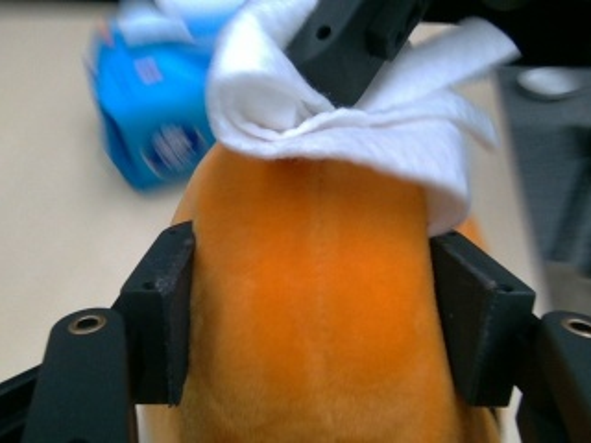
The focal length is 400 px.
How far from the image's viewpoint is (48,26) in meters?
0.457

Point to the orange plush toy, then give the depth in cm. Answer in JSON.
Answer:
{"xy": [314, 312], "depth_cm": 7.6}

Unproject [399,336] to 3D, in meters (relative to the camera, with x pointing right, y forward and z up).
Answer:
(0.019, 0.076, -0.022)

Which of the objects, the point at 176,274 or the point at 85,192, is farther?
the point at 85,192

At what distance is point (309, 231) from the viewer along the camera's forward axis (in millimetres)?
82

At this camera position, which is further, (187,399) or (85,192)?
(85,192)

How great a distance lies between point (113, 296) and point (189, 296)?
0.153 meters

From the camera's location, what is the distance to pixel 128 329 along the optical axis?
0.069m

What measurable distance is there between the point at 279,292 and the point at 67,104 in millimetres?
351

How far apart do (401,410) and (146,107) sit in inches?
8.06

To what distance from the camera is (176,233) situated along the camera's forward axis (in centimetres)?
9.1

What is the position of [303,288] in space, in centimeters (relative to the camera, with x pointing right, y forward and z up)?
(0.1, 7.8, -1.3)

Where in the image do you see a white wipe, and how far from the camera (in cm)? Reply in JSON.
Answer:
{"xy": [361, 130], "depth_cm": 7.3}

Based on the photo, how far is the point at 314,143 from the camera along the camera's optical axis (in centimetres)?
7.9

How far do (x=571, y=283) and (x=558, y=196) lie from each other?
96.6 centimetres

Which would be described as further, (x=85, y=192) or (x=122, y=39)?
(x=85, y=192)

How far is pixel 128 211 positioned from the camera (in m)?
0.253

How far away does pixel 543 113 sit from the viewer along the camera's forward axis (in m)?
1.389

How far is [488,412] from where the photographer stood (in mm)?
82
